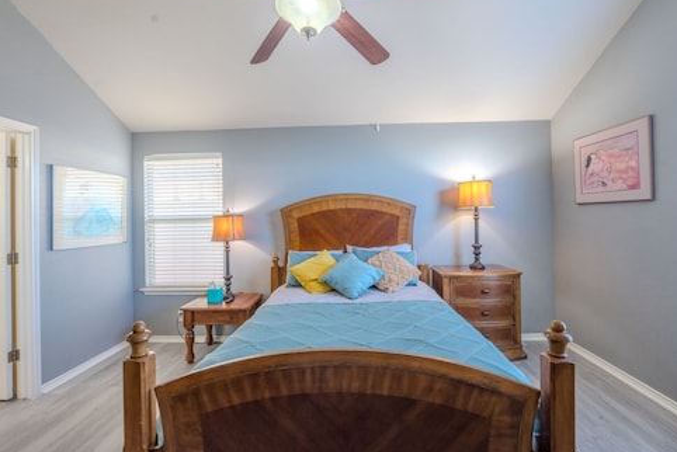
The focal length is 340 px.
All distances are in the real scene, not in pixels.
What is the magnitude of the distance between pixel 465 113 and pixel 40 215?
398 cm

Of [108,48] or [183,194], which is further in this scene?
[183,194]

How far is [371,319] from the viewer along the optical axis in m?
2.24

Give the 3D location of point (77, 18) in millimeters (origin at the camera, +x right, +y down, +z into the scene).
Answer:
(-1978, -1578, 2548)

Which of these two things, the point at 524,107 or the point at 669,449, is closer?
the point at 669,449

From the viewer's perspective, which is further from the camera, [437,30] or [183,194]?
[183,194]

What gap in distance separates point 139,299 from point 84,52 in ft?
8.22

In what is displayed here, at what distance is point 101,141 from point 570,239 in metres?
4.79

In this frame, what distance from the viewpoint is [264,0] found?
241cm

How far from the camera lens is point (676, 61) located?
7.60ft

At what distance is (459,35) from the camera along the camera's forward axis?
2755 millimetres

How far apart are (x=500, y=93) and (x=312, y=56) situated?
73.6 inches

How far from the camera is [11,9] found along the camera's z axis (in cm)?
245

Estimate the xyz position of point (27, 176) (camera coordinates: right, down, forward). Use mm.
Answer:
(-2396, -390, 2621)

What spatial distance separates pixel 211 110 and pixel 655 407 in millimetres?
4432

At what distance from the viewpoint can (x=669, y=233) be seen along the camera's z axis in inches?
96.0

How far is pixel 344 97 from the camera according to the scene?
3.41 metres

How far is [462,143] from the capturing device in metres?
3.77

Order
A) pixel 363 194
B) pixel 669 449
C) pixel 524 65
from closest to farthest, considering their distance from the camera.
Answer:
1. pixel 669 449
2. pixel 524 65
3. pixel 363 194

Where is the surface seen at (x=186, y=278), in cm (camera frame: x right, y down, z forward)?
(-172, 59, 390)

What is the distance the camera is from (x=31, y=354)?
8.70ft

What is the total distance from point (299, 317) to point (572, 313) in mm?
2896

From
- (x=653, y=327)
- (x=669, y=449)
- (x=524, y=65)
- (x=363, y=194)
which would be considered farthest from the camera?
(x=363, y=194)
